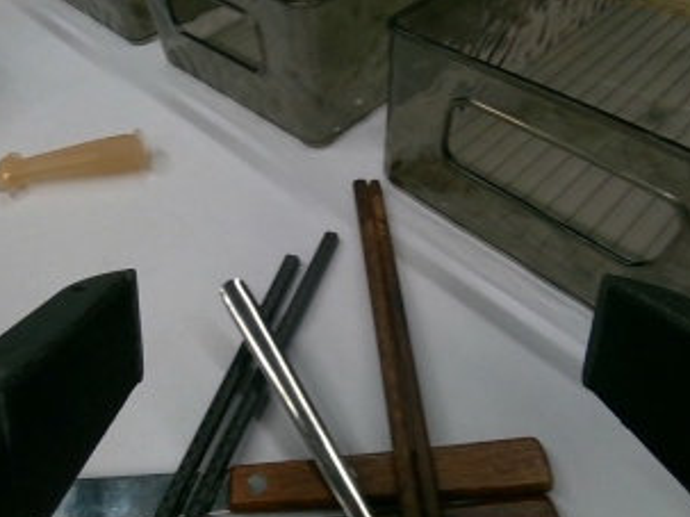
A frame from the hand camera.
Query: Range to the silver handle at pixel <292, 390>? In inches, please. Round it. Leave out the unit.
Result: 7
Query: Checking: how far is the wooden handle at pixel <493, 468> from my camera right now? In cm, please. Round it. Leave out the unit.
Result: 15
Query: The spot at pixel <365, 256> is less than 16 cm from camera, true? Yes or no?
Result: No
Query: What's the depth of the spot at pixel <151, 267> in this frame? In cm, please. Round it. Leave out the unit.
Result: 22
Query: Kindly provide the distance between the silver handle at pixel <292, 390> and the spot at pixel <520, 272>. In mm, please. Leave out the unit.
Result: 105
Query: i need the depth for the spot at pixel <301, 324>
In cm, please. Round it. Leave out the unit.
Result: 20
